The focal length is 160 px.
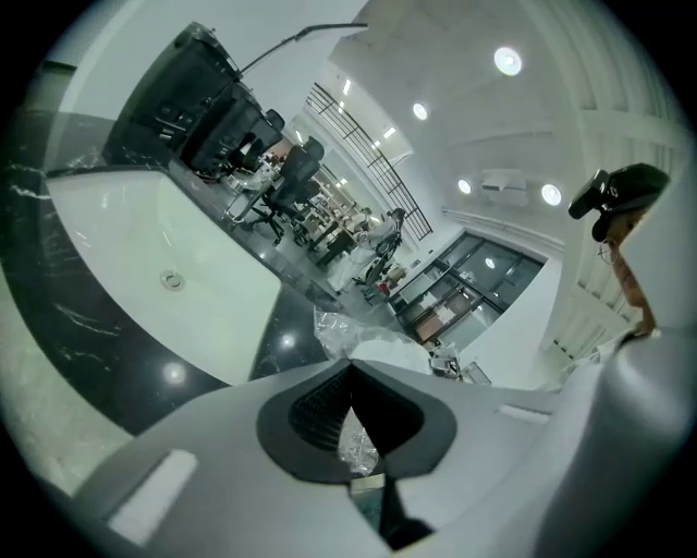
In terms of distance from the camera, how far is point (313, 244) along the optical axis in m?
2.737

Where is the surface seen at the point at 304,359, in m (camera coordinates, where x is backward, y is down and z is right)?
(-0.259, 0.136, -0.074)

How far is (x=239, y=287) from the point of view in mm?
262

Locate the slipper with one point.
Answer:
(387, 354)

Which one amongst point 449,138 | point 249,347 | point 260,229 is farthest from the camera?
point 449,138

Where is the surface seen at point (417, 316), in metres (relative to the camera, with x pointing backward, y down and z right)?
(-4.971, 1.196, 2.235)

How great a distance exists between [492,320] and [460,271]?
1.942 meters

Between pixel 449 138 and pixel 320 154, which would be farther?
pixel 449 138

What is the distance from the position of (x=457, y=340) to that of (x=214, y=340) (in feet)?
16.391

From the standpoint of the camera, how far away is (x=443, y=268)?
531.1cm

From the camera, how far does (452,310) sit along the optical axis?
4299 millimetres

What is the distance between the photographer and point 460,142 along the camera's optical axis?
3.438 metres

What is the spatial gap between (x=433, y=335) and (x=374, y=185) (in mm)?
5135

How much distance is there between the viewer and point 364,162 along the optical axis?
476.8 centimetres

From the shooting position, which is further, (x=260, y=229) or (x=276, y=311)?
(x=260, y=229)

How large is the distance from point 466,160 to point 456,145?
0.558 metres

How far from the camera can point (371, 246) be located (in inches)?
84.71

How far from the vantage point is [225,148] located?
1186 mm
